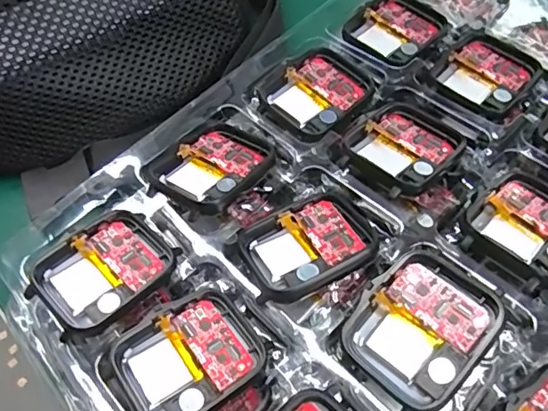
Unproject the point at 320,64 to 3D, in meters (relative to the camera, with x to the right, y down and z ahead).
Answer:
(0.021, -0.064, 0.226)

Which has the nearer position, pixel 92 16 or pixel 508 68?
pixel 508 68

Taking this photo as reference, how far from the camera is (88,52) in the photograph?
252 mm

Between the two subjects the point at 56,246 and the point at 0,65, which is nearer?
the point at 56,246

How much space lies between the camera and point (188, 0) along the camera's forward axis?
0.870ft

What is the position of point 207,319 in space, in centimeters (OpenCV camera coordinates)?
(-2.3, 3.9, 17.0)

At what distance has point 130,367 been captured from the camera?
0.16 m

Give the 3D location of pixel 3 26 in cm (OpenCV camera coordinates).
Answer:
(-12.4, -8.2, 23.0)

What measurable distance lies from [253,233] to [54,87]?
138 millimetres

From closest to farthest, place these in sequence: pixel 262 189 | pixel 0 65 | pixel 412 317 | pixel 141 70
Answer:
1. pixel 412 317
2. pixel 262 189
3. pixel 0 65
4. pixel 141 70

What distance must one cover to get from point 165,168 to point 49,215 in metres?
0.05

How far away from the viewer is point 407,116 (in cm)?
21.0

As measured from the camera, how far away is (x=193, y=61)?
0.28m

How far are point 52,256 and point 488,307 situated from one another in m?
0.15

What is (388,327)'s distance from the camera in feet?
0.53

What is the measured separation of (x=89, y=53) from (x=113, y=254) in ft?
0.40

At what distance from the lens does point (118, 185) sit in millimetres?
200

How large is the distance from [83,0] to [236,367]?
187mm

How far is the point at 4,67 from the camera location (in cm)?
23.8

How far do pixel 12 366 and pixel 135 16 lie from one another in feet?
2.96

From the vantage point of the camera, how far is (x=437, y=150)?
0.20m

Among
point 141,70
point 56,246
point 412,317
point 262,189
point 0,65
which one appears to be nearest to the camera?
point 412,317

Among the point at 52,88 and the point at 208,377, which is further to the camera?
the point at 52,88
